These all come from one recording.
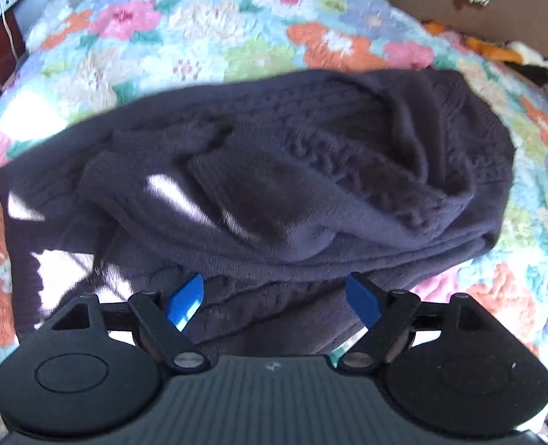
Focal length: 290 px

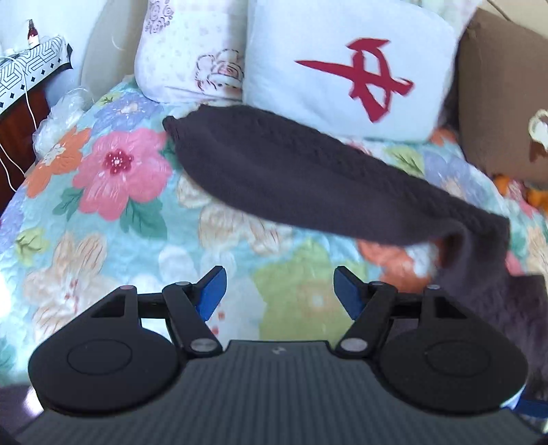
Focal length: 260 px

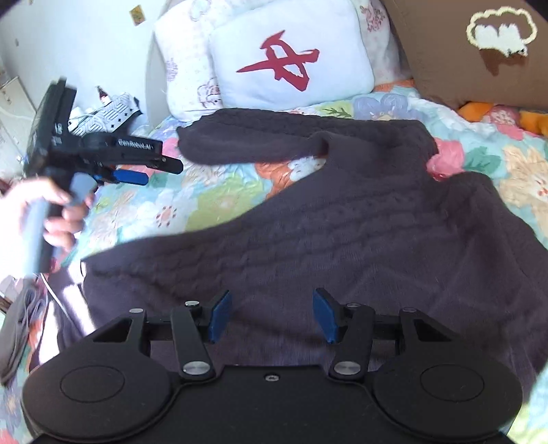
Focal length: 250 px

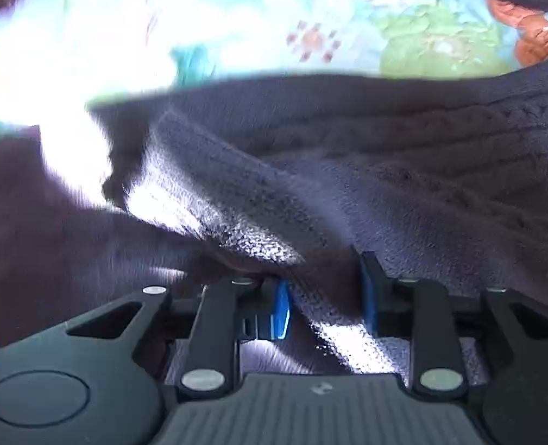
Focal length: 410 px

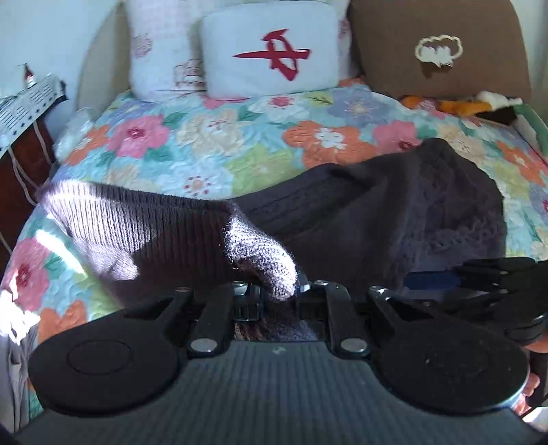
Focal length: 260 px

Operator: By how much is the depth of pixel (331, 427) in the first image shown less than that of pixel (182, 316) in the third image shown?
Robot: 45 mm.
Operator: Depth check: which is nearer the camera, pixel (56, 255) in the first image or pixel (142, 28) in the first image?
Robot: Pixel (56, 255) in the first image.
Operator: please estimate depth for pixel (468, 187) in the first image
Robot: 259 mm.
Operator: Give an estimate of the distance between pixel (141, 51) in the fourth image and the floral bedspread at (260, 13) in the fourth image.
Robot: 107 mm.
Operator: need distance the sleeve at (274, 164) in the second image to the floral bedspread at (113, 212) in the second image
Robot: 193 mm.
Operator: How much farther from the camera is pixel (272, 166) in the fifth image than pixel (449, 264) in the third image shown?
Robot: 248 mm.
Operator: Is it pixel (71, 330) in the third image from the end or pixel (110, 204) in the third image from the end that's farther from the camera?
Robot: Pixel (110, 204) in the third image from the end.
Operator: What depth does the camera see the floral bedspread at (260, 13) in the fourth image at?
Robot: 312 mm.
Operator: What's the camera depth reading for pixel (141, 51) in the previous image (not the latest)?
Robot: 287 mm.
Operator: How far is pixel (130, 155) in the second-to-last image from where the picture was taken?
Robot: 225 mm.
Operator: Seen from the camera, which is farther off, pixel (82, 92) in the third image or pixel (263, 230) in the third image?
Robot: Pixel (82, 92) in the third image.
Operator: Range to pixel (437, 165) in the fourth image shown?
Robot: 223 mm.
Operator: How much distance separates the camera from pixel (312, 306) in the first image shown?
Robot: 239 mm.
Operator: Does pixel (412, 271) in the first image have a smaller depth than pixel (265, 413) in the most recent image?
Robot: No.
